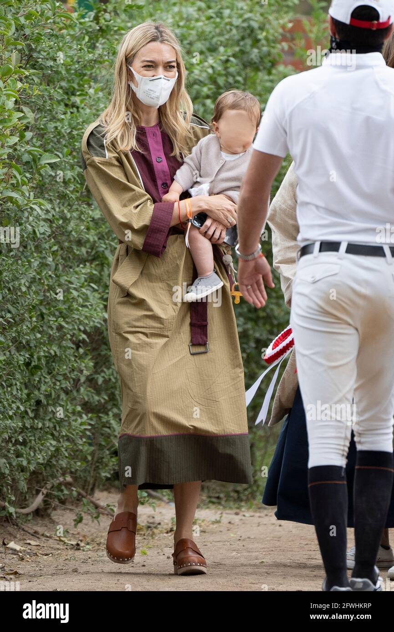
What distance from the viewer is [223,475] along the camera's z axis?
7.21 metres

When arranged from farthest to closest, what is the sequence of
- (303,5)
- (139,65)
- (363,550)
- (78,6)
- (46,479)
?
(303,5)
(78,6)
(46,479)
(139,65)
(363,550)

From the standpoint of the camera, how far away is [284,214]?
7430 mm

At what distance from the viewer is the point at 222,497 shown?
13.5 m

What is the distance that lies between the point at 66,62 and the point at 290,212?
233cm

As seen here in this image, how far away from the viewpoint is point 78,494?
10969 mm

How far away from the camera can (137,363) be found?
7.08m

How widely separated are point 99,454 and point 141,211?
3.88m

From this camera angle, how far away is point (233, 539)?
33.4 ft

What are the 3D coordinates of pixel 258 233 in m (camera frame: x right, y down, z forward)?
(0.19, -0.25, 5.31)

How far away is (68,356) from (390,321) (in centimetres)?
469

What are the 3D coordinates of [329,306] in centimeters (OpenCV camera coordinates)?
(36, -3, 475)

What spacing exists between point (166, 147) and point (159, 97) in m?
0.29

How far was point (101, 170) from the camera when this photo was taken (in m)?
7.21

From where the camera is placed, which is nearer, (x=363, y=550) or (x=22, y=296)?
(x=363, y=550)

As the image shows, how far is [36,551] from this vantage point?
8.99 metres

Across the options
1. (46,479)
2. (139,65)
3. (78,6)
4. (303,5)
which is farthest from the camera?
(303,5)

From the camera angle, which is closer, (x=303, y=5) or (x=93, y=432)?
(x=93, y=432)

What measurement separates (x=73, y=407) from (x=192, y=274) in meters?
2.21

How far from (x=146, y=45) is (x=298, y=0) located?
6644mm

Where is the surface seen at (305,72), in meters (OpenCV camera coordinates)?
(0.31, -0.69, 4.87)

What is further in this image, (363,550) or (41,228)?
(41,228)

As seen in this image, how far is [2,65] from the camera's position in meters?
7.43
